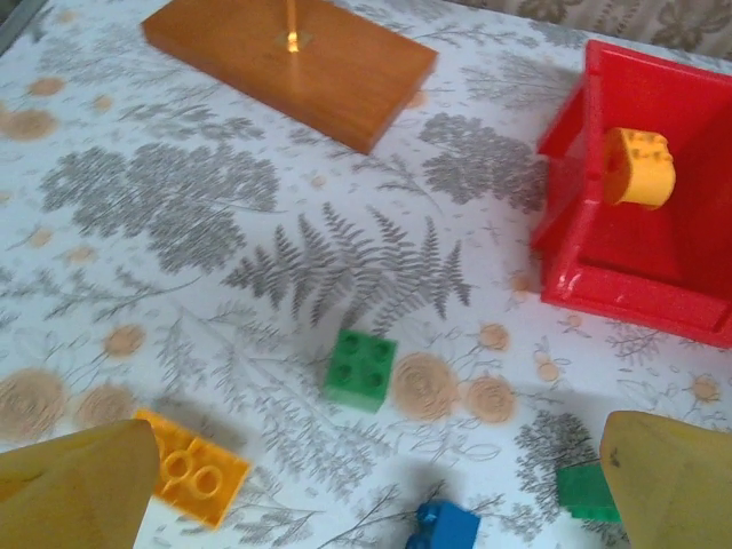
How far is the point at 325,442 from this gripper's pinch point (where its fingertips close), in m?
0.163

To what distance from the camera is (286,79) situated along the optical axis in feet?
1.122

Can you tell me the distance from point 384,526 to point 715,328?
0.224 meters

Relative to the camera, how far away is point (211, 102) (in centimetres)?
34.5

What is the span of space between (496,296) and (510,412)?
75mm

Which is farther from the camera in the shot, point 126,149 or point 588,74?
point 126,149

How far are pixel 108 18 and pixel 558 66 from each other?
40.0 centimetres

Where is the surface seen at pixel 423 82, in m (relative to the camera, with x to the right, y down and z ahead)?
(0.046, -0.163, 0.377)

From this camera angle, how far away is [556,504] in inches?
9.52

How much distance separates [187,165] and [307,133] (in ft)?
0.299

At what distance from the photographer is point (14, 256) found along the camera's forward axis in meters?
0.272

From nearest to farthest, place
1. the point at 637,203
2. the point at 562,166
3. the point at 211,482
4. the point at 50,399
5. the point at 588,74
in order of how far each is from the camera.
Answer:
the point at 211,482 → the point at 50,399 → the point at 588,74 → the point at 562,166 → the point at 637,203

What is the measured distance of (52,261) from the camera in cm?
27.3

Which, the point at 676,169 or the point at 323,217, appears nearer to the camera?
the point at 323,217

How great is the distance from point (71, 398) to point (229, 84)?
0.826ft

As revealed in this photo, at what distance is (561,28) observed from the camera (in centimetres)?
43.9

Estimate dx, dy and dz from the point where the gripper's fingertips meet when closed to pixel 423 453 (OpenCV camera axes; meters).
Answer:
(0.028, 0.064, 0.153)

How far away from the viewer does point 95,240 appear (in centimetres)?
28.2

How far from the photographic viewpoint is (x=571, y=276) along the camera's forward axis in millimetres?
259

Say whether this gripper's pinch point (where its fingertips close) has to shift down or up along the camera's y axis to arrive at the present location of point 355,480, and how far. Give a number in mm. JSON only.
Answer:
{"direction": "down", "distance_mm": 75}

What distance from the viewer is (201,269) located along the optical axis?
281mm

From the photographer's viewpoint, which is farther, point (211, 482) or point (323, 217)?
point (323, 217)

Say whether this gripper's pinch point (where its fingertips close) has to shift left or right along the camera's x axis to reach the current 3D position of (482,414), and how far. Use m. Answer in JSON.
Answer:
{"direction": "right", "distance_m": 0.064}

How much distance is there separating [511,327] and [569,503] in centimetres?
10.3

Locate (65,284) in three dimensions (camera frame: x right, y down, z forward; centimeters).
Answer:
(-18.4, 0.5, 26.8)

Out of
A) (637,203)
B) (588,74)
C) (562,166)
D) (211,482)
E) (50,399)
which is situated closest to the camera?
(211,482)

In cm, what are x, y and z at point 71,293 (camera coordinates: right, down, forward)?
(-18.0, 1.1, 26.5)
